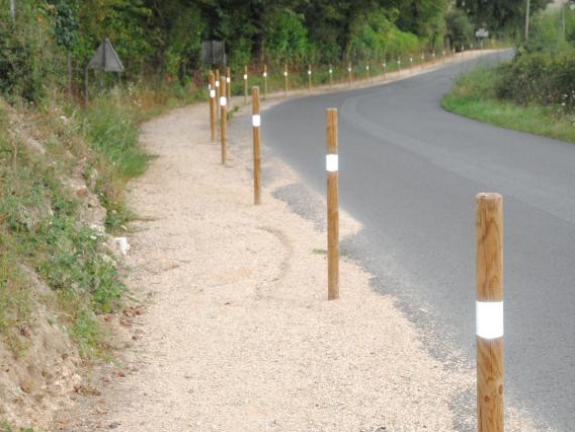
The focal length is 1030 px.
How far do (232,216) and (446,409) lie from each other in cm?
676

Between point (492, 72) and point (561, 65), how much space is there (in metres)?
10.7

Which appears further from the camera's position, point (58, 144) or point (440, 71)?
point (440, 71)

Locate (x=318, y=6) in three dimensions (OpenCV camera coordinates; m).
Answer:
(1.60, -10.88, 53.59)

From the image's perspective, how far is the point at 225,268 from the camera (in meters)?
9.28

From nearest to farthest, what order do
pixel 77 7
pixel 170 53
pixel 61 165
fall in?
pixel 61 165 → pixel 77 7 → pixel 170 53

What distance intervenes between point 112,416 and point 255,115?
711cm

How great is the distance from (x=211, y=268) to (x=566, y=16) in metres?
69.9

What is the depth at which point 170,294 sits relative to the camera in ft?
27.6

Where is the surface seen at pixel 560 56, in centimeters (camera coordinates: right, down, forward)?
(781, -456, 2927)

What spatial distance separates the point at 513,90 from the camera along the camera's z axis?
31.8 m

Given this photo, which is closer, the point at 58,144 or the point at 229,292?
the point at 229,292

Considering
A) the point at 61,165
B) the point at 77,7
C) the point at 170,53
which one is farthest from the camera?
the point at 170,53

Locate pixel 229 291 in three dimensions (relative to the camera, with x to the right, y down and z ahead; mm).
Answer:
(-471, 611, 8407)

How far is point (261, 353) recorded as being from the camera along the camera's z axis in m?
6.67

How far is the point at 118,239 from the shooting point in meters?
9.91

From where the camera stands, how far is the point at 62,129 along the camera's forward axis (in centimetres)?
1318

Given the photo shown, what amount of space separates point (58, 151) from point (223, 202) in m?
2.32

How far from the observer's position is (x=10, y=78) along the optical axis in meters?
14.5

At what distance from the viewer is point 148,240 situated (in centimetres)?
1072

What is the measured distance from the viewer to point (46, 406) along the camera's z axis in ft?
18.0

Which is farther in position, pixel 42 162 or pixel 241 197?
pixel 241 197

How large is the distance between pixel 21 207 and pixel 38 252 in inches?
19.6
